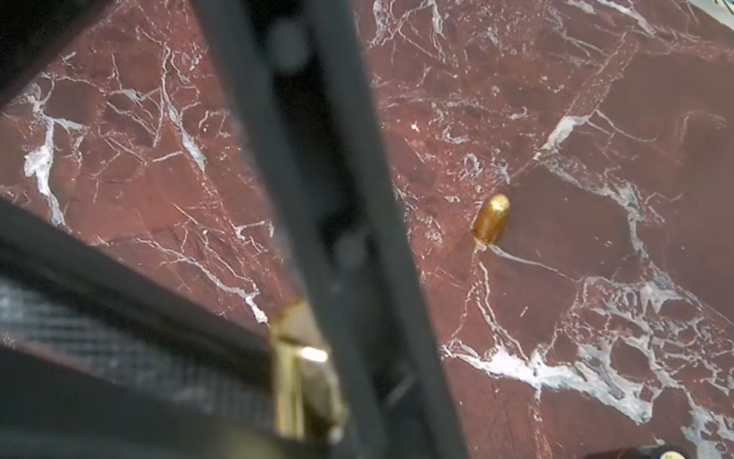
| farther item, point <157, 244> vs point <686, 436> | Point <157, 244>. |
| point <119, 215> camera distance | 361 mm. |
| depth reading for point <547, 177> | 373 mm. |
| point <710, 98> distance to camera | 400 mm. |
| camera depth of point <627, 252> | 351 mm. |
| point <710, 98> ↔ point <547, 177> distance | 139 mm. |
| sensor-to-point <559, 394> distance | 314 mm. |
